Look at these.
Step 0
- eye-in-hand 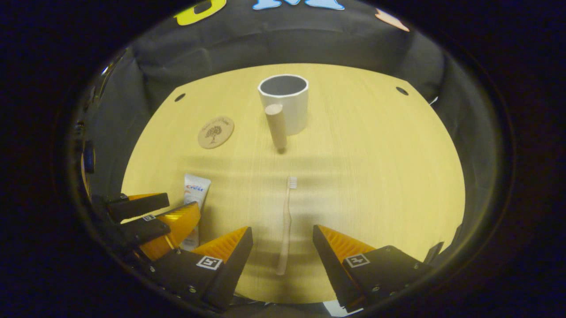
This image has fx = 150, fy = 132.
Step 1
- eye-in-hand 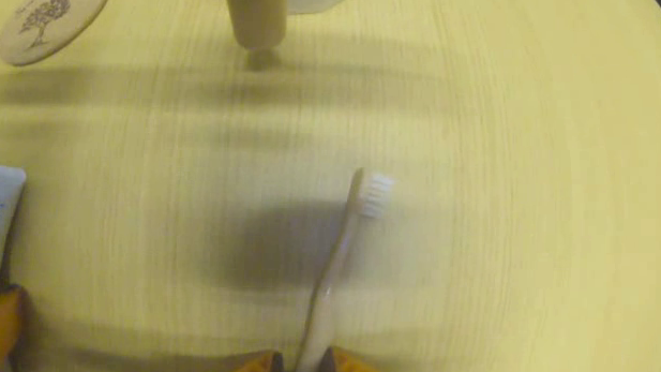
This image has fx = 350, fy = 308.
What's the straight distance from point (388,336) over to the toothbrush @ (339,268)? 4.2 centimetres
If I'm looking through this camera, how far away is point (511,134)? 15.9 centimetres
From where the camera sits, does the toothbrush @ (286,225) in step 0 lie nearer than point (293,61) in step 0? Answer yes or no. yes
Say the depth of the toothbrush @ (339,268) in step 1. 13.9 centimetres
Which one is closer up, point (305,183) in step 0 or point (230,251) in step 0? point (230,251) in step 0
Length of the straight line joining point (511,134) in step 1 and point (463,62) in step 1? 5.0 centimetres
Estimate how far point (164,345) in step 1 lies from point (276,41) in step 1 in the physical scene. 15.7 centimetres
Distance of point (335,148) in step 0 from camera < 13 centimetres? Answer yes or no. no
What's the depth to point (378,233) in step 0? 16.0 centimetres
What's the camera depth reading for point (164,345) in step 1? 12.4 centimetres
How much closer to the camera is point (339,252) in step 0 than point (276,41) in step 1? 4.9 centimetres
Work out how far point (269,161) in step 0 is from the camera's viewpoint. 23.6 centimetres
